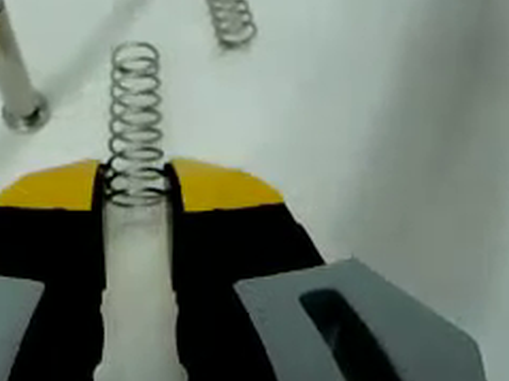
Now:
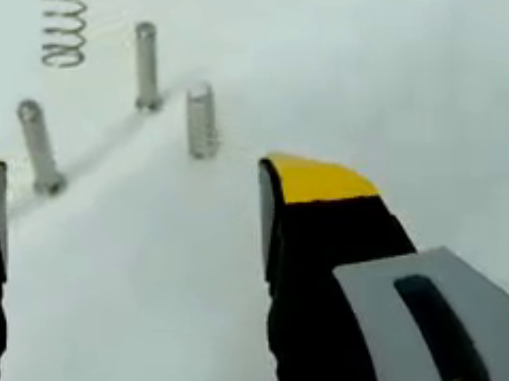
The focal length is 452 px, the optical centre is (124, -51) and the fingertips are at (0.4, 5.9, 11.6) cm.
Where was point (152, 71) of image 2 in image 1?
out of view
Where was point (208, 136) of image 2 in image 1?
[238, 15]
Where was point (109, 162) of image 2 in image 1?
[102, 68]
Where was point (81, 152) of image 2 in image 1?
[63, 57]
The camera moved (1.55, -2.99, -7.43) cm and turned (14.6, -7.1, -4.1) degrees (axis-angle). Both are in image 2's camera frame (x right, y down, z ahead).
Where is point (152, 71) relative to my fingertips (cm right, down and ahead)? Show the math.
In image 1: out of view, so can't triangulate
Depth ≈ 25.2 cm
Right of the camera ≈ 1.6 cm
Down from the camera ≈ 7.0 cm
From the fingertips = (right, down, depth) - fingertips = (1.6, 7.0, 25.2) - (0.4, 5.9, 11.6) = (1.2, 1.1, 13.6) cm
Between the fingers? no
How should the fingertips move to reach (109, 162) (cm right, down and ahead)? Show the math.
In image 1: (102, 68)
Lens distortion: too large to triangulate
Depth ≈ 22.6 cm
Right of the camera ≈ -0.8 cm
Down from the camera ≈ 11.6 cm
From the fingertips = (right, down, depth) - fingertips = (-0.8, 11.6, 22.6) - (0.4, 5.9, 11.6) = (-1.2, 5.7, 11.0) cm
Between the fingers? no
